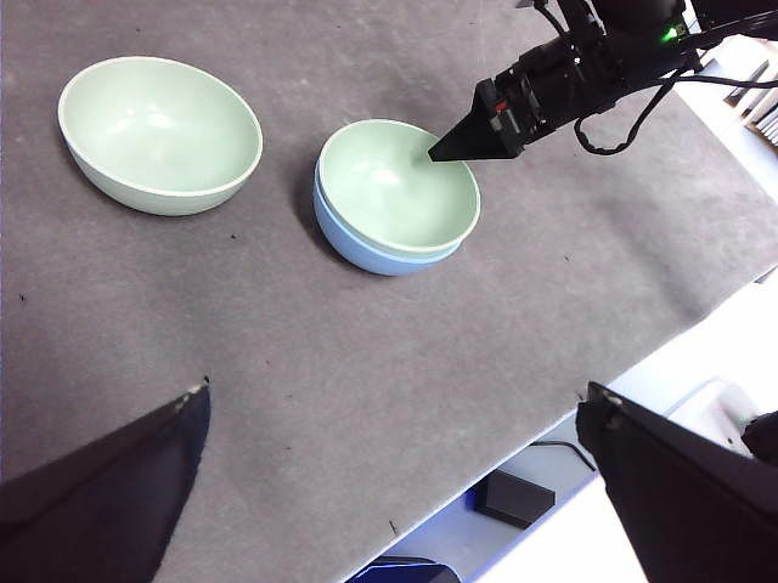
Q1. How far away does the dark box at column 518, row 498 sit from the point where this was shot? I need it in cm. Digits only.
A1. 132.1

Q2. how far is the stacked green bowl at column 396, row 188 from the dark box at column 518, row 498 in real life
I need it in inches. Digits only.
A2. 40.7

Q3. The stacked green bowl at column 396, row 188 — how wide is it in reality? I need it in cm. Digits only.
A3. 13.8

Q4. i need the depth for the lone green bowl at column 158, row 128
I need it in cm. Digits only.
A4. 45.7

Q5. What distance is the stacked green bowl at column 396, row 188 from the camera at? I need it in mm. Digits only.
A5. 522

